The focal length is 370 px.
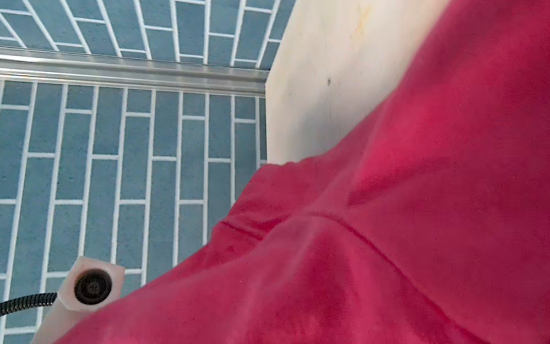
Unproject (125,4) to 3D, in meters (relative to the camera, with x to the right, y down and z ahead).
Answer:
(-0.177, -0.187, 0.454)

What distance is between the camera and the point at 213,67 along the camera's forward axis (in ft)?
1.937

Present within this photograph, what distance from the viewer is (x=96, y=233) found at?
53.3 cm

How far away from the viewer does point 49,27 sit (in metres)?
0.498

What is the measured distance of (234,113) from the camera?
61.1cm

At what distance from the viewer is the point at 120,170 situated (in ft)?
1.832

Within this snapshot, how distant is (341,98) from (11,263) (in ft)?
1.602

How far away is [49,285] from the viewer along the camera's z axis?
50.9cm

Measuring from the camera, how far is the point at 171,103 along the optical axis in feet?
1.955

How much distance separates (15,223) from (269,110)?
0.367 metres

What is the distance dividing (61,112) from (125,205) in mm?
160

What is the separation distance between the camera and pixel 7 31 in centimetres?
50.5

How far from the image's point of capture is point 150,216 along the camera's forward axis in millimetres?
551

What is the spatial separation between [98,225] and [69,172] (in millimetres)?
85

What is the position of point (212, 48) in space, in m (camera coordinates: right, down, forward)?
(-0.088, -0.168, 0.546)

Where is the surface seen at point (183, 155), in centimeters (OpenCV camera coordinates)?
(-13.7, -2.3, 58.0)
